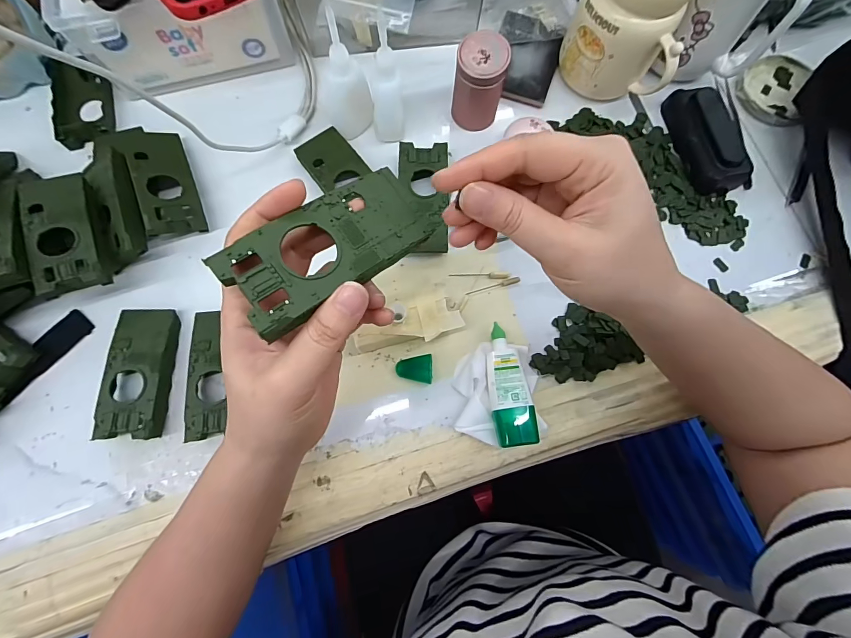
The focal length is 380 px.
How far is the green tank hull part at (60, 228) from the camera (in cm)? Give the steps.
Edges: (52, 178), (78, 289)
Physical size ≈ 9.2 cm
Size in the image = √((78 − 52)² + (289 − 178)²) = 114 px
Depth = focal length × physical size / size in the image = 380 × 9.2 / 114 = 30.7 cm
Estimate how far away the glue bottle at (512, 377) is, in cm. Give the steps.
Edges: (493, 323), (520, 446)
Physical size ≈ 10.3 cm
Size in the image = √((520 − 493)² + (446 − 323)²) = 126 px
Depth = focal length × physical size / size in the image = 380 × 10.3 / 126 = 31.1 cm
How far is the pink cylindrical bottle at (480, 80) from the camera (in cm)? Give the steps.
Edges: (487, 29), (475, 131)
Physical size ≈ 9.4 cm
Size in the image = √((487 − 475)² + (131 − 29)²) = 103 px
Depth = focal length × physical size / size in the image = 380 × 9.4 / 103 = 34.7 cm
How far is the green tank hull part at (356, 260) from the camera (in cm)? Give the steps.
Edges: (247, 318), (445, 195)
Physical size ≈ 11.6 cm
Size in the image = √((445 − 247)² + (318 − 195)²) = 233 px
Depth = focal length × physical size / size in the image = 380 × 11.6 / 233 = 18.9 cm
